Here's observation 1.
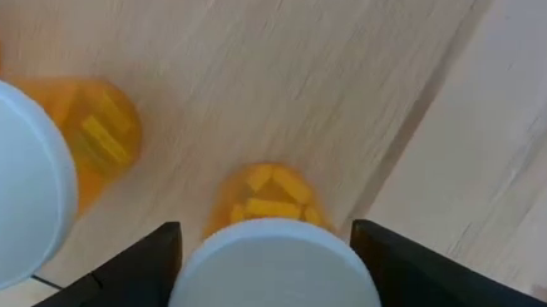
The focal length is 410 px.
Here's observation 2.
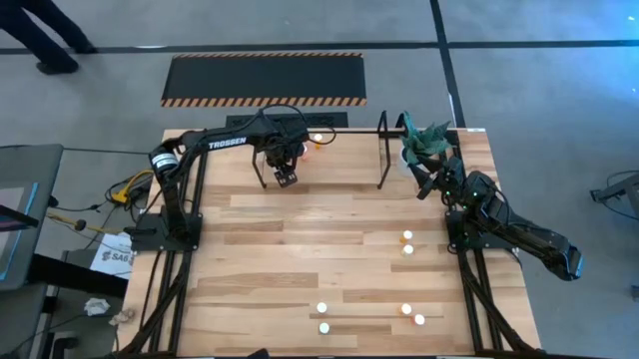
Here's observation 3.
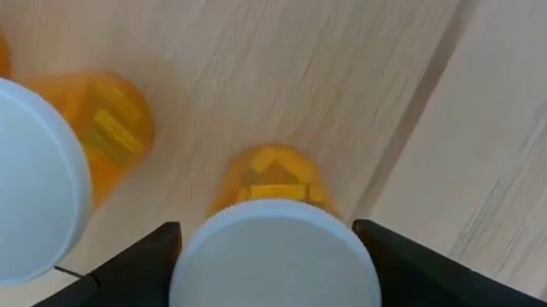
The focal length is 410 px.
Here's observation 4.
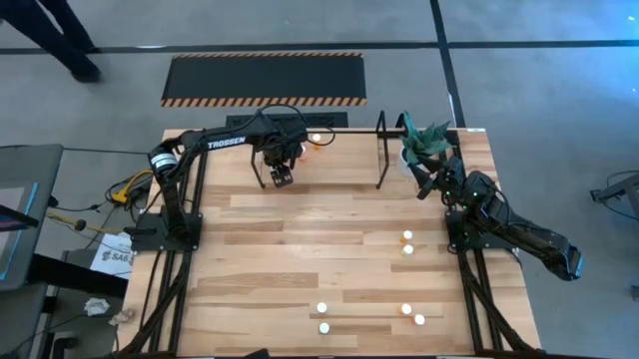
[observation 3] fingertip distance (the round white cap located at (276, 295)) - 2.7 centimetres
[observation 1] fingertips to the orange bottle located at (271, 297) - 2.6 centimetres
